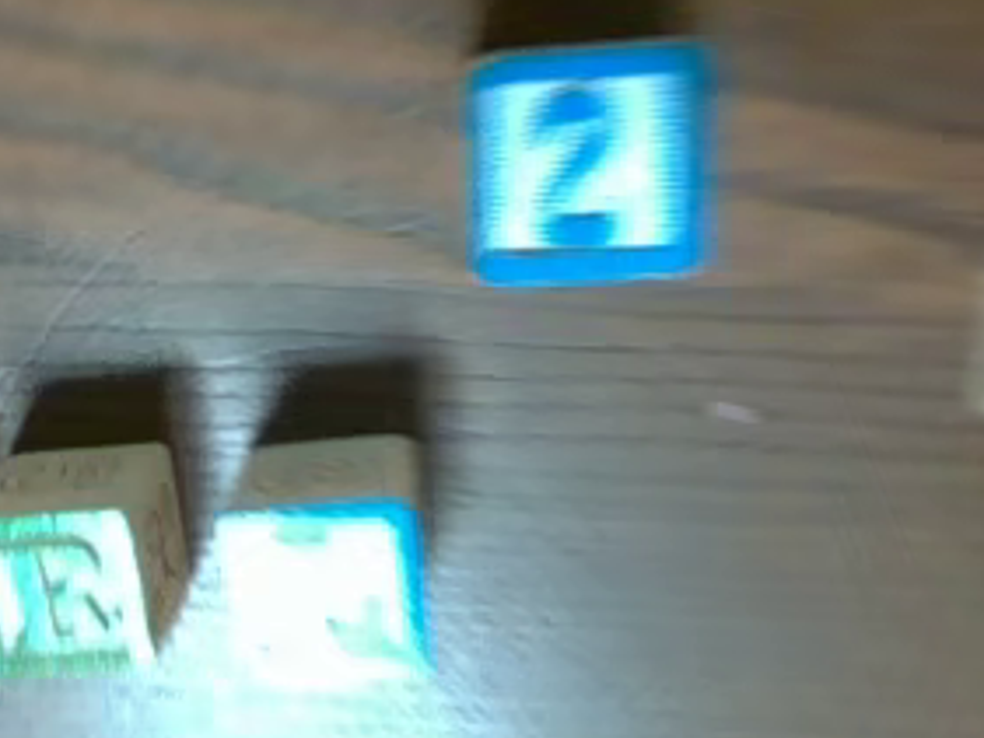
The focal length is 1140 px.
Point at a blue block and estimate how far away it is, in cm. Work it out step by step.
Position in the image: (586, 117)
Opposite edges: (590, 47), (590, 285)
Apparent span = 285 - 47 = 238 px
Real span: about 3.1 cm
Distance from the camera = focal length * real span / apparent span = 1140 * 3.1 / 238 = 14.8 cm
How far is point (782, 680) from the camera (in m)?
0.214
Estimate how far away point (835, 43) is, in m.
0.171
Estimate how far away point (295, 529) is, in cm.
17.4
